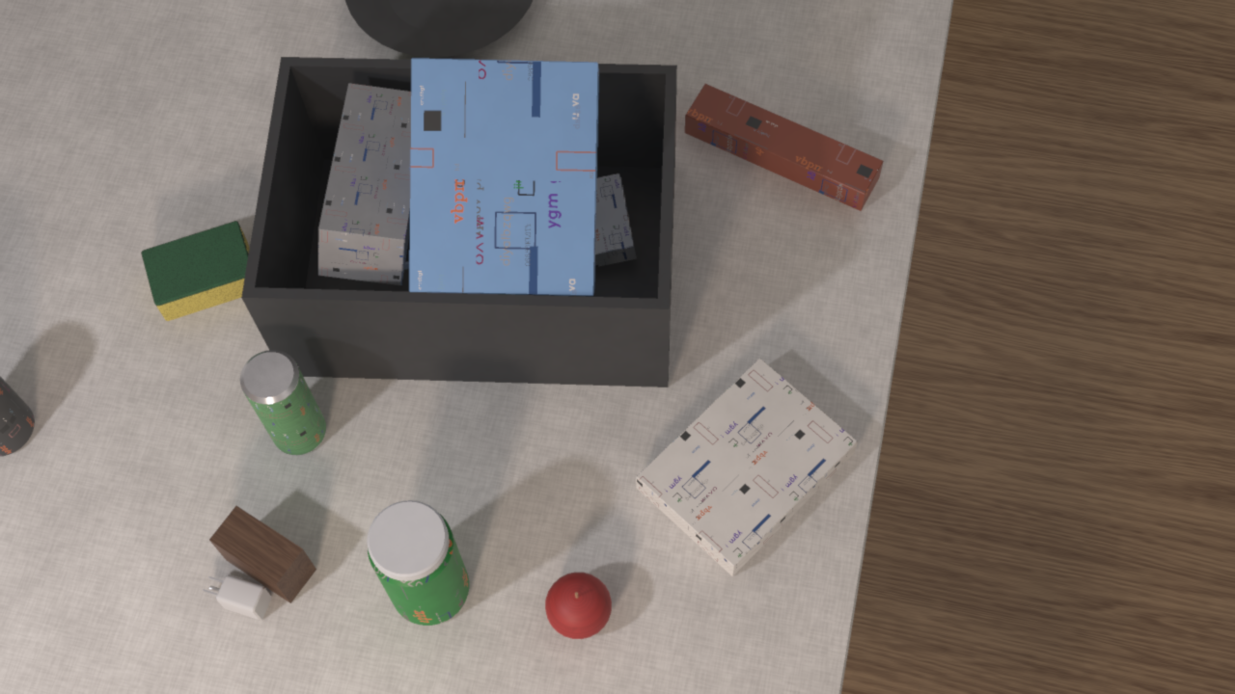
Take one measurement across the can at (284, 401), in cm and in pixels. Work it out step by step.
Actual span ≈ 5.1 cm
Opposite edges: (257, 415), (309, 389)
Span in the image = √((309 - 257)² + (415 - 389)²) = 58 px
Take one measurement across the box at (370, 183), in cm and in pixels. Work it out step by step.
Actual span ≈ 7.2 cm
Opposite edges: (329, 178), (409, 189)
Span in the image = √((409 - 329)² + (189 - 178)²) = 81 px
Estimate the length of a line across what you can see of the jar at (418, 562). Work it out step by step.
Actual span ≈ 7.0 cm
Opposite edges: (380, 581), (455, 544)
Span in the image = √((455 - 380)² + (581 - 544)²) = 84 px
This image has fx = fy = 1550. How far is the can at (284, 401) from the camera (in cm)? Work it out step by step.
Depth = focal length × actual span / span in the image = 1550 × 5.1 / 58 = 136.3 cm
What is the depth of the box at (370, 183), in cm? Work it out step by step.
Depth = focal length × actual span / span in the image = 1550 × 7.2 / 81 = 137.8 cm
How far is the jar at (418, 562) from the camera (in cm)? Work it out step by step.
Depth = focal length × actual span / span in the image = 1550 × 7.0 / 84 = 129.2 cm
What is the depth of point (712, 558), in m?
1.44
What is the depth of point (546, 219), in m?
1.37
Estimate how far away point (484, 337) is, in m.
1.43
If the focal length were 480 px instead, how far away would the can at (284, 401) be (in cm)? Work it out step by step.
Depth = focal length × actual span / span in the image = 480 × 5.1 / 58 = 42.2 cm
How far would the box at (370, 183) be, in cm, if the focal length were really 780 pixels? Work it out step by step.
Depth = focal length × actual span / span in the image = 780 × 7.2 / 81 = 69.3 cm
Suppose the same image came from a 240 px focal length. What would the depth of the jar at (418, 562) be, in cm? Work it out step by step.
Depth = focal length × actual span / span in the image = 240 × 7.0 / 84 = 20.0 cm
